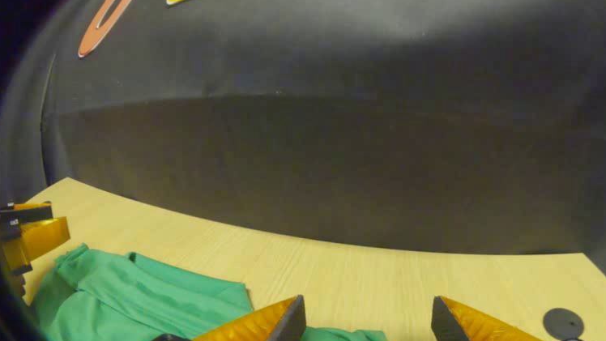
**Question:** Tell me how far it is between point 289,23 and point 186,55.
(1) 9.7 inches
(2) 2.3 inches
(3) 4.7 inches
(4) 1.1 inches
**Answer:** (3)

**Question:** Tell me how far it is between point 224,100 and point 292,85.
(1) 1.7 inches
(2) 2.8 inches
**Answer:** (2)

**Question:** Tell me how far it is between point 275,171 and point 470,38.
(1) 4.8 inches
(2) 8.4 inches
**Answer:** (2)

**Question:** Need depth of point 224,100 from the camera.
(1) 19.0 inches
(2) 9.0 inches
**Answer:** (2)

**Question:** Looking at this photo, is point 289,23 or point 275,171 farther from where the picture was taken?
(1) point 275,171
(2) point 289,23
**Answer:** (1)

**Question:** I'd like the distance from the camera to point 470,38.
(1) 5.5 inches
(2) 39.0 inches
(3) 10.5 inches
(4) 20.3 inches
**Answer:** (1)

**Question:** Along the viewing direction, how far away is point 292,85?
(1) 4.2 inches
(2) 8.0 inches
**Answer:** (2)

**Question:** Estimate the distance between the camera and point 186,55.
(1) 27.3 inches
(2) 5.2 inches
(3) 9.0 inches
(4) 15.7 inches
**Answer:** (3)

